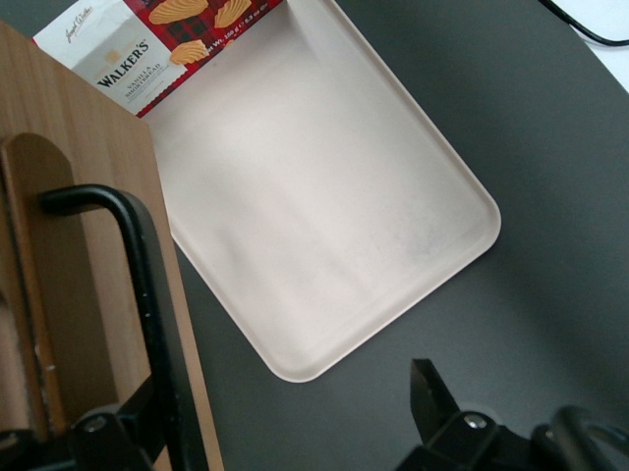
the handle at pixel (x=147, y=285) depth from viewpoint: 11.7 cm
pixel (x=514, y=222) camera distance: 36.4 cm
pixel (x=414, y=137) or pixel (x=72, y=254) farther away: pixel (x=414, y=137)
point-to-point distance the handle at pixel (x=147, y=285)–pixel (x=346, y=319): 27.8 cm
